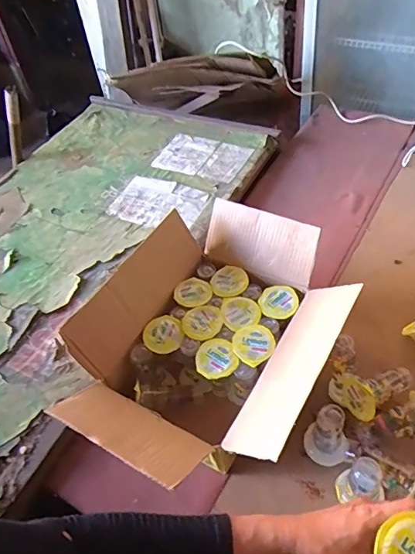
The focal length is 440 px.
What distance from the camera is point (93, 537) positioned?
1.292ft

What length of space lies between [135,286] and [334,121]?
37.32 inches

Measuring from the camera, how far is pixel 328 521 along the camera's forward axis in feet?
1.364

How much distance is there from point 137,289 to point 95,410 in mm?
210

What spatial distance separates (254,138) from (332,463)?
90.1 centimetres

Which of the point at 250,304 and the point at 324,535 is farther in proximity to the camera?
the point at 250,304

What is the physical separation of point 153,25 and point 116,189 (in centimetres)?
121.5

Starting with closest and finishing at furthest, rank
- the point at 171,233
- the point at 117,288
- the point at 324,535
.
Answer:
the point at 324,535
the point at 117,288
the point at 171,233

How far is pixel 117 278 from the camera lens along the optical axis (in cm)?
73.2

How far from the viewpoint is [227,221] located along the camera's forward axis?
0.850m

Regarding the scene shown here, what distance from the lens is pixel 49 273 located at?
3.342 ft

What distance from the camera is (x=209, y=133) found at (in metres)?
1.396

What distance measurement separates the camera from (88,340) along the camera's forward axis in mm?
723

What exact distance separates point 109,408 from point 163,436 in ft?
0.349

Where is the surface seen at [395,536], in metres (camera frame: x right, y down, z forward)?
(0.167, 0.230, 0.389)

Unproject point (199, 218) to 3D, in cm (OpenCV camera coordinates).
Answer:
(-1.9, -14.7, 109.7)

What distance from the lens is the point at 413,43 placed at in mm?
1316

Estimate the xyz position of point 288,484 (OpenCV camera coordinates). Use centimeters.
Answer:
(13.6, 34.7, 73.5)

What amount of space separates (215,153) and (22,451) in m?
0.886

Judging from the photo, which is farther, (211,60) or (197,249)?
(211,60)

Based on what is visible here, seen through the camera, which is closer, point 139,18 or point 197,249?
point 197,249

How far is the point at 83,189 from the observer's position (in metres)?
1.175

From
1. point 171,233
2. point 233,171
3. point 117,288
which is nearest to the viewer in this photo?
point 117,288
